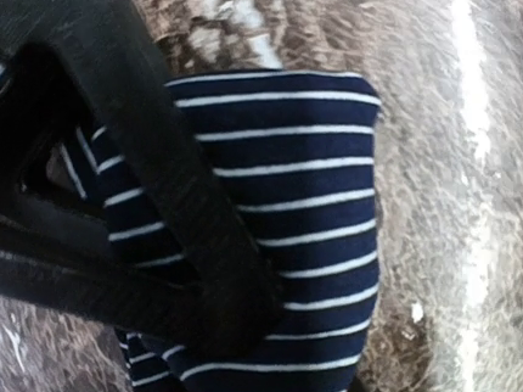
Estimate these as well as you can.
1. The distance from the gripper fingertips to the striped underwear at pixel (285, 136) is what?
roughly 2.4 inches
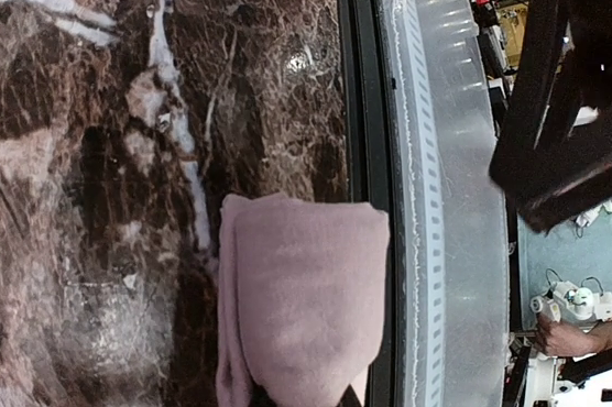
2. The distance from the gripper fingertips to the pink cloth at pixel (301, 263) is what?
roughly 1.6 inches
